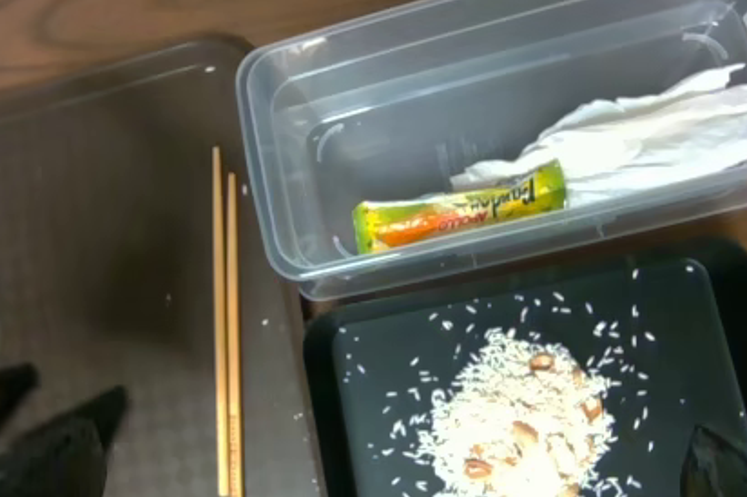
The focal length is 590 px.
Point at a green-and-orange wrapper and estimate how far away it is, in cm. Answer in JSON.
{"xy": [459, 213], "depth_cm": 36.5}
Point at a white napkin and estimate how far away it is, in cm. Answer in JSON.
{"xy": [662, 126], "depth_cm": 36.2}
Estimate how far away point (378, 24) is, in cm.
32.2
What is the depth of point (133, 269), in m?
0.421
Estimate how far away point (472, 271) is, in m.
0.389
